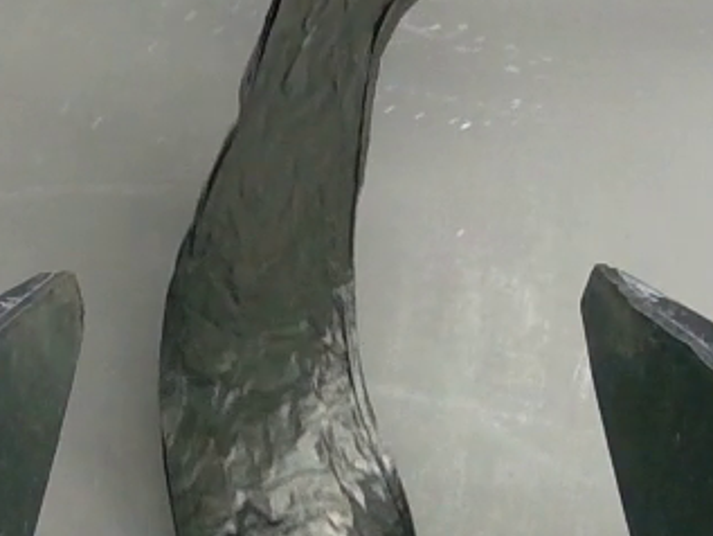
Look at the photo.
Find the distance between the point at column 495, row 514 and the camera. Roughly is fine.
34 cm.

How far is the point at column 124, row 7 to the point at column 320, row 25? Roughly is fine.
23 cm.

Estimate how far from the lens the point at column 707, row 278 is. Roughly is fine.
39 cm.

